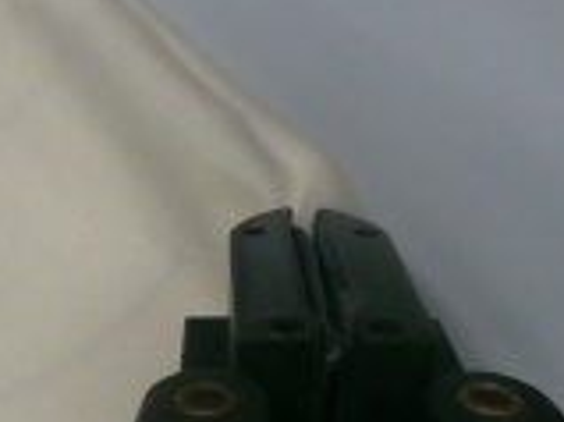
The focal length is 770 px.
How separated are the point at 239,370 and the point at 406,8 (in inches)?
4.99

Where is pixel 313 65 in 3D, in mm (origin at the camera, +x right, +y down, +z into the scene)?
(7, -32, 174)

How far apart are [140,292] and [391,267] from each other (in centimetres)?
5.9

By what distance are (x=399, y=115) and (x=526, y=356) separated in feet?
0.186

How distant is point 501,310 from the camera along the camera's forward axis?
15.0cm

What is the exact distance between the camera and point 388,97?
0.171 m

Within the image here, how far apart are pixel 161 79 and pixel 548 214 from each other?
0.084 m

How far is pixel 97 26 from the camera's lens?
0.556 feet

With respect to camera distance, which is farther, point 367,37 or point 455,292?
point 367,37

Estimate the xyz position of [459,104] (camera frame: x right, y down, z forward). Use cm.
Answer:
(3.8, -2.3, 17.1)

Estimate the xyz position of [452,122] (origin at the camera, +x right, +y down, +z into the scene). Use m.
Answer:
(0.036, -0.019, 0.169)

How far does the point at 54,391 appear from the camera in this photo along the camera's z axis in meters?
0.125

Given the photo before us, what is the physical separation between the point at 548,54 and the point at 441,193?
0.146 feet

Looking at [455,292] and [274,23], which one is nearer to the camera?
[455,292]

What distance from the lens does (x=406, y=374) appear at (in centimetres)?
7.7

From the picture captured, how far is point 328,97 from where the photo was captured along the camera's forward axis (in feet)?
0.560

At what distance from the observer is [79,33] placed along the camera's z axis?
0.169 m

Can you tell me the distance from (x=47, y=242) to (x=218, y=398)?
82 millimetres

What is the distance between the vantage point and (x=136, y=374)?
0.127 meters

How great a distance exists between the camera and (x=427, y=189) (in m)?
0.161
